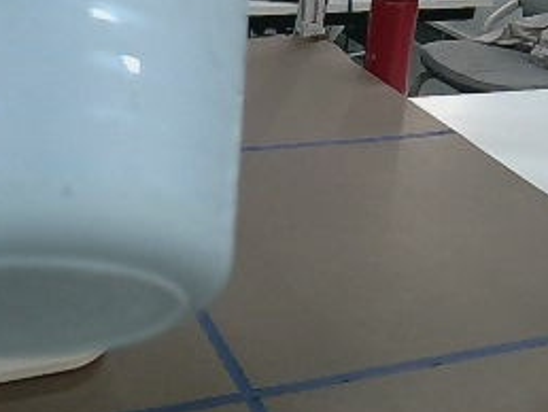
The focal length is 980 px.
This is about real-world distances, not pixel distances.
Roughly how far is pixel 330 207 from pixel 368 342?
230 millimetres

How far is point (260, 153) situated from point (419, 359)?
0.387 m

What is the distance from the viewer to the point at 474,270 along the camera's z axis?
0.827 m

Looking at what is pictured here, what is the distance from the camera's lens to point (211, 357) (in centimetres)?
68.2

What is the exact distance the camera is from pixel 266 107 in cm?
116.0

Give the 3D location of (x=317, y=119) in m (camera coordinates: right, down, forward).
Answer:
(0.050, -0.100, 1.134)

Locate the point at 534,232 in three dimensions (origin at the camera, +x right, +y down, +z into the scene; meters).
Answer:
(0.238, 0.024, 0.899)

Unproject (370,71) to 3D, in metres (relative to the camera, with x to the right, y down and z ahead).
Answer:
(0.133, -0.186, 1.347)

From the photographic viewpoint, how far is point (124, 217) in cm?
17.3

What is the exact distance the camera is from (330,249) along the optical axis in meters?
0.840

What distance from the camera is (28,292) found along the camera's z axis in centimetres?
18.3

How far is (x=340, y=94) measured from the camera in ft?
4.001

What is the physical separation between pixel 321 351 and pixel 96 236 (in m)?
0.541

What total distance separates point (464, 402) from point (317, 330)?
122mm

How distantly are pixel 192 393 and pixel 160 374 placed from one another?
30mm

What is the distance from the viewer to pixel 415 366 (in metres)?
0.691

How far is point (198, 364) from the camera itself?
0.673 meters
